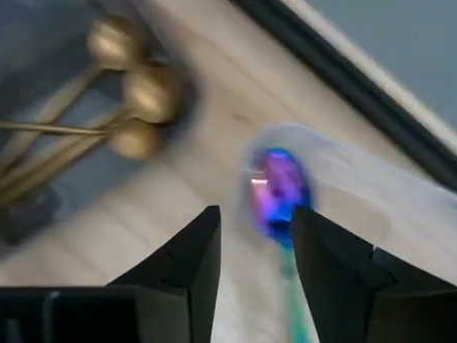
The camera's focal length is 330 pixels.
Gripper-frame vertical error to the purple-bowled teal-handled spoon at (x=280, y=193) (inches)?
Down: 1.6 in

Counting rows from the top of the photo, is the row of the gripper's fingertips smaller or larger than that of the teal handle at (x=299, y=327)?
Smaller

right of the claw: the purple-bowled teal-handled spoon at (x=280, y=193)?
Yep

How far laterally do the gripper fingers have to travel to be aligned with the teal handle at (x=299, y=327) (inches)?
Right: 1.6 in

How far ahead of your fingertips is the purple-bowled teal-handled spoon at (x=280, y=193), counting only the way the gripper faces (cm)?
10.0 cm

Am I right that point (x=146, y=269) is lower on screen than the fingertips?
Yep

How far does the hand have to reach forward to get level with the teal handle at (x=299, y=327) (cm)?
9.4 cm

